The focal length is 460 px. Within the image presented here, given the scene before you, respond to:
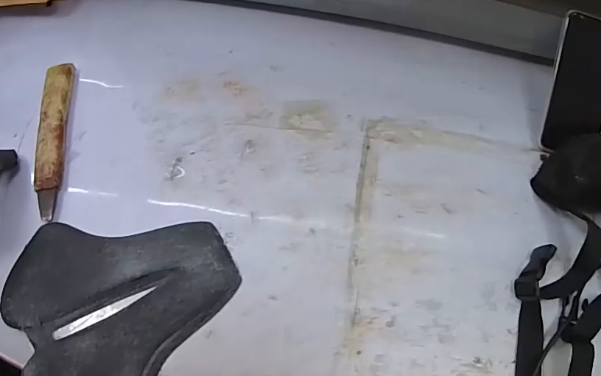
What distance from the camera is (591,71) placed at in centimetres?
41.4

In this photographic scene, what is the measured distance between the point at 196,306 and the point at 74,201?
6.69 inches

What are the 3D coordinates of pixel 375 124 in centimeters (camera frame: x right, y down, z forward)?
(7.8, -6.5, 46.3)

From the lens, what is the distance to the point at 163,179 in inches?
17.33

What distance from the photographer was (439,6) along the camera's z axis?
0.46 metres

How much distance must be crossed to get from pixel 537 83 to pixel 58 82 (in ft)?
1.87

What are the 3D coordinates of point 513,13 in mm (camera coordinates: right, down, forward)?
(238, -198, 450)

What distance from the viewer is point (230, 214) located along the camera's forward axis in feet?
1.39

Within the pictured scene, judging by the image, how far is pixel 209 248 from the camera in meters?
0.41

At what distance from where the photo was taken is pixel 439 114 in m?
0.47

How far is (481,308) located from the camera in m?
0.38

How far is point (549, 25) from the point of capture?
1.456 feet

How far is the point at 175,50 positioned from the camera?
500 millimetres

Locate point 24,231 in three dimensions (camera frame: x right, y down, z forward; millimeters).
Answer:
(-292, 55, 410)
